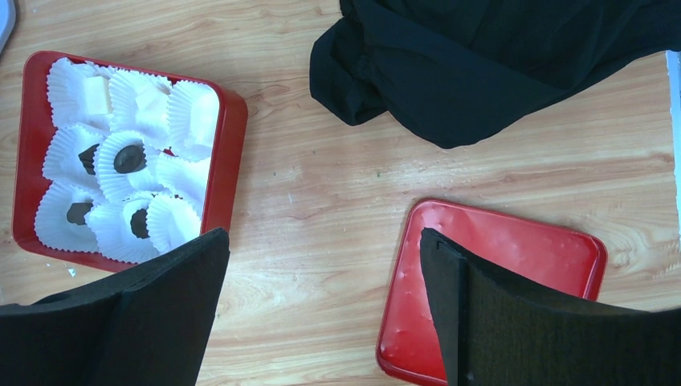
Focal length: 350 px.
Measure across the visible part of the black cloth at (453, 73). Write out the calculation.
Real size ≈ 26.0 cm
Edge pixels: (310, 73), (612, 73)
Size in the image = 612 - 310 = 302 px
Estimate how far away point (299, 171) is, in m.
0.345
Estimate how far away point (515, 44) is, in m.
0.275
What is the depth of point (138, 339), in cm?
8.1
